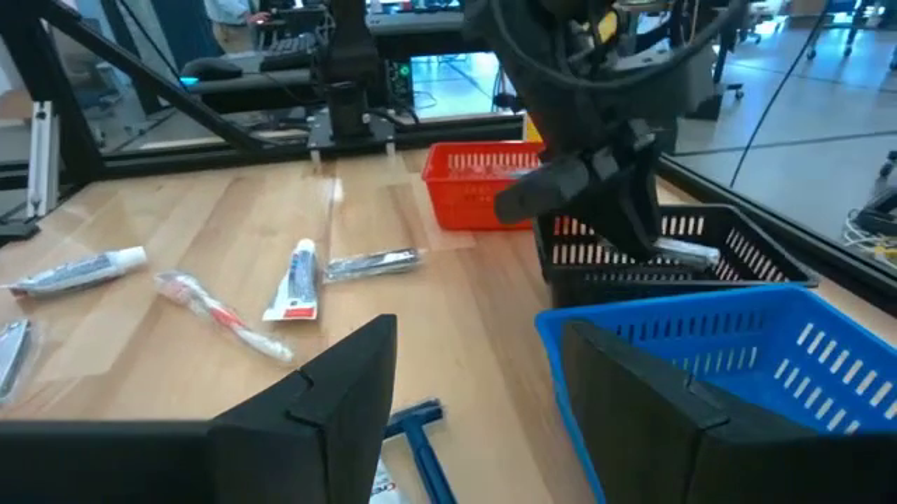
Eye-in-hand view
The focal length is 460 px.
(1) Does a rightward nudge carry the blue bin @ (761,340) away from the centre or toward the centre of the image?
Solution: Away from the centre
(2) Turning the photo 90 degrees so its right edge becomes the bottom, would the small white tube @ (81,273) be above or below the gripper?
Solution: Above
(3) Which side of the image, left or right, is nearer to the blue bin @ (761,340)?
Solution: Right
